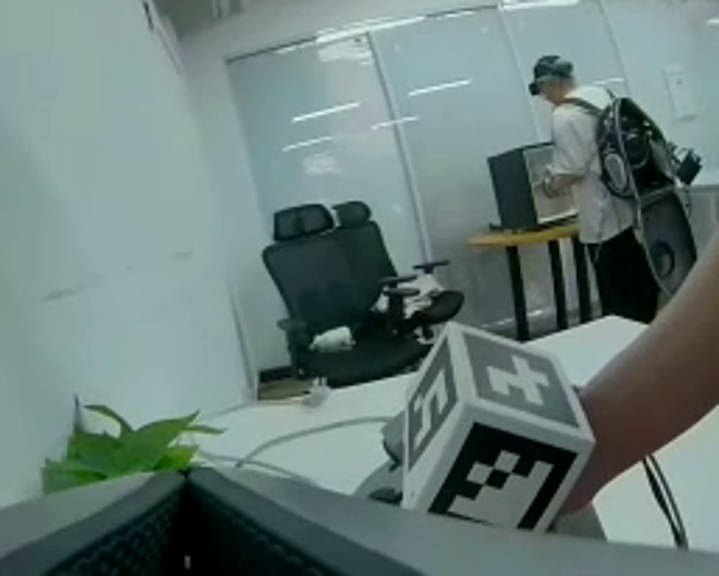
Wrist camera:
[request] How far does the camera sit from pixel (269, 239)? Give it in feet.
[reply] about 9.5 feet
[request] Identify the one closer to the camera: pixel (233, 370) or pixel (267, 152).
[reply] pixel (233, 370)
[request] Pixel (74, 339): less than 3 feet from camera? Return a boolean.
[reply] true
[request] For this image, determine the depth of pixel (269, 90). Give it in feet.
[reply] about 9.1 feet
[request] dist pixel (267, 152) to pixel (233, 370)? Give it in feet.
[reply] about 5.6 feet
